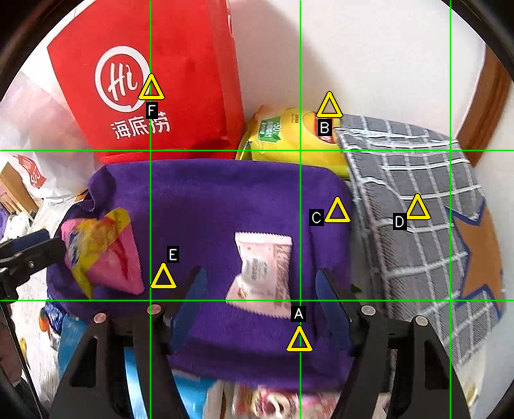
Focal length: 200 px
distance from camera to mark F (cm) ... 14.2
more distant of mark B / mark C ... mark B
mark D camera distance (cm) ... 18.2
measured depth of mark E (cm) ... 17.7
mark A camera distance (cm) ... 13.8
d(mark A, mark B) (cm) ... 31.6
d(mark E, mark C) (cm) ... 18.3
